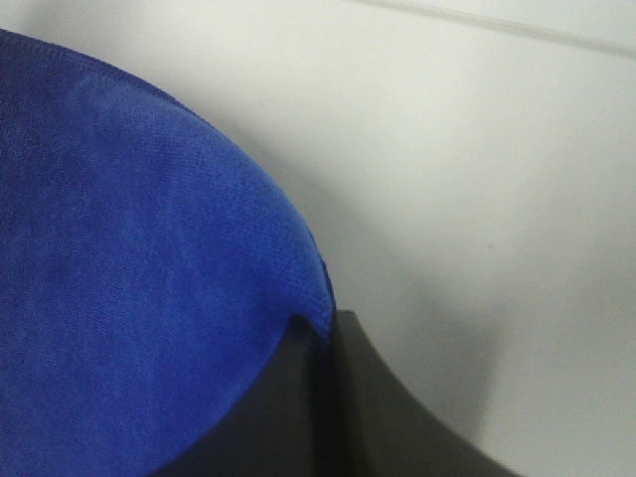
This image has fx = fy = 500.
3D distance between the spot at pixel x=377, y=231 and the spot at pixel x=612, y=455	4.7 inches
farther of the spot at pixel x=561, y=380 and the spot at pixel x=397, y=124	the spot at pixel x=397, y=124
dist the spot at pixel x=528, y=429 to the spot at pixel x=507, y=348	1.2 inches
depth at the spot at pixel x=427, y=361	7.9 inches
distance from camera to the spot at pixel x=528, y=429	7.4 inches
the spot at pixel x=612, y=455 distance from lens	7.1 inches
